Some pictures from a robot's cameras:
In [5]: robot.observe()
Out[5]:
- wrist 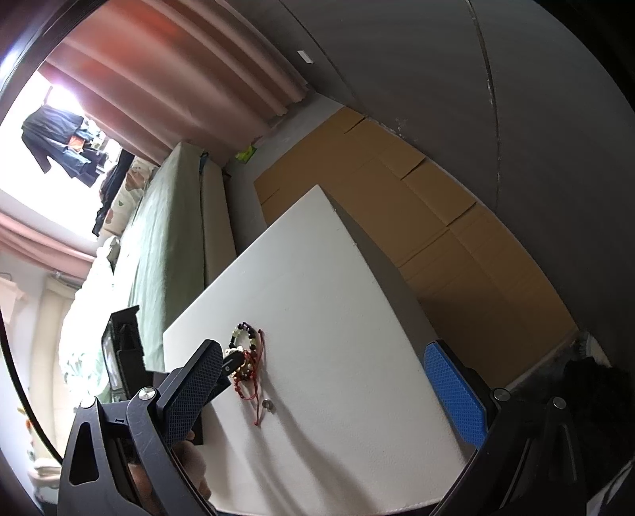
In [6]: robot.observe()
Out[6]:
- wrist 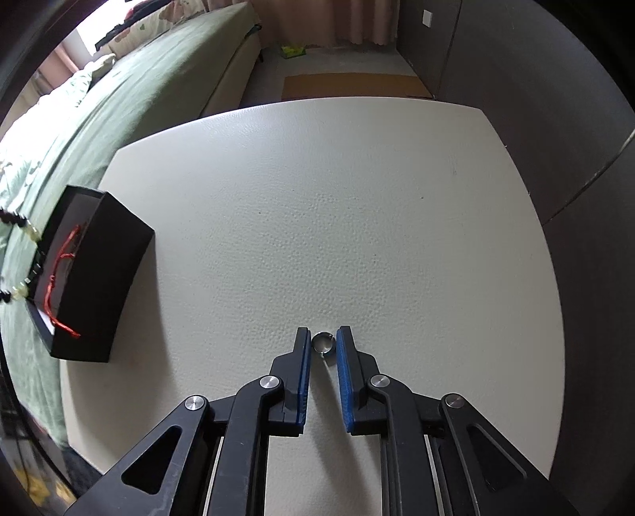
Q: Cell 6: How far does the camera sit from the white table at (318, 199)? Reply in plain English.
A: The camera's distance to the white table at (318, 199) comes out to 152 mm.
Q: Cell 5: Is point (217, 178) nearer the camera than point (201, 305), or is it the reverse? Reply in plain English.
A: When point (217, 178) and point (201, 305) are compared by distance to the camera, the closer is point (201, 305).
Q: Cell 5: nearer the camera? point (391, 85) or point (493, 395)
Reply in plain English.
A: Looking at point (391, 85) and point (493, 395), what sits nearer the lens is point (493, 395).
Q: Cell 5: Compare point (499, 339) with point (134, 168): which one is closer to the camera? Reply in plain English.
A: The nearer to the camera, of point (499, 339) and point (134, 168), is point (499, 339).
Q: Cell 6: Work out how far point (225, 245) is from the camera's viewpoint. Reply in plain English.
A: Point (225, 245) has a depth from the camera of 148 mm.
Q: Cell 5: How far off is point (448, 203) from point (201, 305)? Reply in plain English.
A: Point (448, 203) lies at a distance from point (201, 305) of about 680 mm.
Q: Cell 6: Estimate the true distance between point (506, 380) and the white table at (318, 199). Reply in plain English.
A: The white table at (318, 199) lies at a distance from point (506, 380) of about 167 mm.
